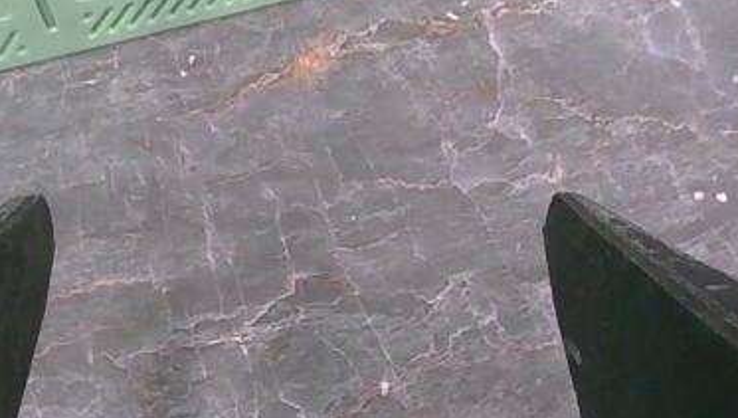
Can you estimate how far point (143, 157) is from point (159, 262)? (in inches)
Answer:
1.3 in.
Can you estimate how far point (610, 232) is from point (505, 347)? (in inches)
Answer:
5.1 in.
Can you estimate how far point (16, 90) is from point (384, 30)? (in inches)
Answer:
4.8 in.
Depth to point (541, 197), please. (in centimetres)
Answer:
26.9 cm.
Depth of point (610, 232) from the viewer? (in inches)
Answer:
5.0 in.
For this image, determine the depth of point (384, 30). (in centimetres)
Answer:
28.4 cm.
